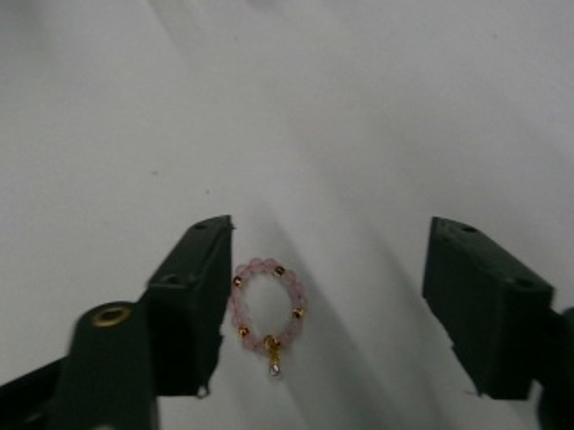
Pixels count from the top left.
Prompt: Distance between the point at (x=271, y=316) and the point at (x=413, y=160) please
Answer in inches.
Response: ~3 inches.

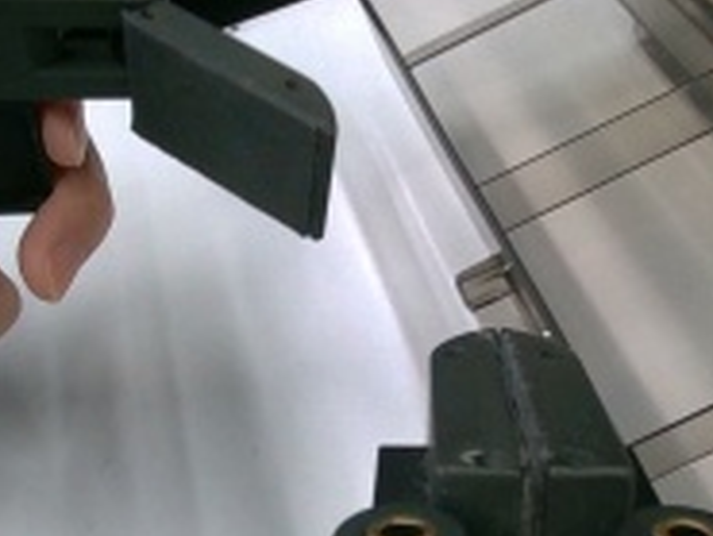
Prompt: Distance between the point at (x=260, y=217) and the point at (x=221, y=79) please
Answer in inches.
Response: ~6 inches.

